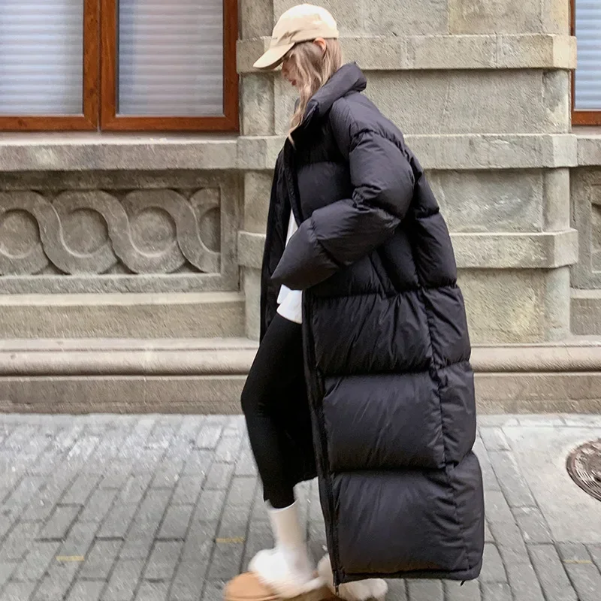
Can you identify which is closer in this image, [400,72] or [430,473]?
[430,473]

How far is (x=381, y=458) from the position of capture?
2.83 m

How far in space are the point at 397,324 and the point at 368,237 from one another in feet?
1.01

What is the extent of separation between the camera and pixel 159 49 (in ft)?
19.6

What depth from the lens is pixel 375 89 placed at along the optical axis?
17.5 feet

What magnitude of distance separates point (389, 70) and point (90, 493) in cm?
293

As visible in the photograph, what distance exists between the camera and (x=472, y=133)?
17.4ft

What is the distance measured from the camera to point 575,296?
5668 millimetres

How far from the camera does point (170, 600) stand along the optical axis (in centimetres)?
326

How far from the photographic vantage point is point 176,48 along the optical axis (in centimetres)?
596

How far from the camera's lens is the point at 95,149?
5.58 meters

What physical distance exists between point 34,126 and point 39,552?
10.8ft

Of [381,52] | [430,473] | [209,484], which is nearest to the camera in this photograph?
[430,473]

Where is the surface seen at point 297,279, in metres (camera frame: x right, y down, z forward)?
(-0.01, -0.06, 2.73)

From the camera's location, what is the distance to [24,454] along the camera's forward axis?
4.81m

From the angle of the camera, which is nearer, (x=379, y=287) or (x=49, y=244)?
(x=379, y=287)

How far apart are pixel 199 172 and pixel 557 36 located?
2.31m

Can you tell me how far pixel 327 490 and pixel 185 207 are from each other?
322 cm

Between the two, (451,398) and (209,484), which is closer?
(451,398)

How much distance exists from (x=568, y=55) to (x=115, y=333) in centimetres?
326

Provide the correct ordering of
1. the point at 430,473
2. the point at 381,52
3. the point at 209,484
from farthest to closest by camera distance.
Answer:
the point at 381,52, the point at 209,484, the point at 430,473

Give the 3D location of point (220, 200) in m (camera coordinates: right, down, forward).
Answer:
(-0.51, -0.64, 5.74)

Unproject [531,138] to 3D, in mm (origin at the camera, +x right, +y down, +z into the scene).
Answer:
(1358, -952, 5270)
